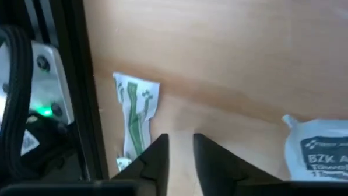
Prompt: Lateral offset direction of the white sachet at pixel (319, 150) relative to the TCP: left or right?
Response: right

